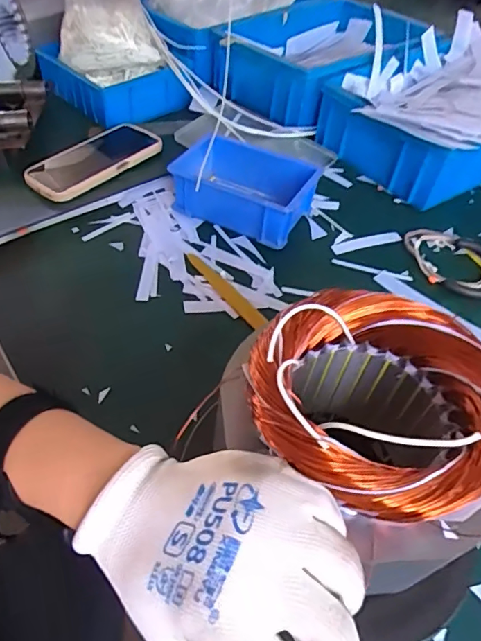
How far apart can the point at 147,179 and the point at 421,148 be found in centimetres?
30.8

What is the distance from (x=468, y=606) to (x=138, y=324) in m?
0.329

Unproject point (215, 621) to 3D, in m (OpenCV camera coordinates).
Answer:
(-0.010, 0.109, 0.174)

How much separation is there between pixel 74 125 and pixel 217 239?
0.308 m

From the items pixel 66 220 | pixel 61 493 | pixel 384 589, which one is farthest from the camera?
pixel 66 220

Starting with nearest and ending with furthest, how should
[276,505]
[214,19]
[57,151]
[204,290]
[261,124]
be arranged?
[276,505], [204,290], [57,151], [261,124], [214,19]

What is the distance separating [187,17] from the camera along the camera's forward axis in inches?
30.10

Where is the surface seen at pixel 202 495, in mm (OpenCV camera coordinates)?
(-17, 77, 212)

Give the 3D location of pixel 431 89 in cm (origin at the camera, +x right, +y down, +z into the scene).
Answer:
(23.5, -29.0, 66.3)

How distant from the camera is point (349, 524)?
0.787 ft

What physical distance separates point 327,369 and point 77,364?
0.253 metres

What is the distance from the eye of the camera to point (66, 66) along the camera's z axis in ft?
2.257

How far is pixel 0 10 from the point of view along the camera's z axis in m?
0.752

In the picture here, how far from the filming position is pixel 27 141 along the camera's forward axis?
61.1 cm

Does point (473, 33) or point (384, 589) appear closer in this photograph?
point (384, 589)

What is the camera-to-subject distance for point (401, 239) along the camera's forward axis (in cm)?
56.4

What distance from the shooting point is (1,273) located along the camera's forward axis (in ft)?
1.658

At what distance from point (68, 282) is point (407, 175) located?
15.65 inches

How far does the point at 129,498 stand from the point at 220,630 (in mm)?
70

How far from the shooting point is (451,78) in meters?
0.671

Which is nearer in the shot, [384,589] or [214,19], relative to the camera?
[384,589]

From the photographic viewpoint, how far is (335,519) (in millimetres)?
208

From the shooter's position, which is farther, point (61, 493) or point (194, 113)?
point (194, 113)
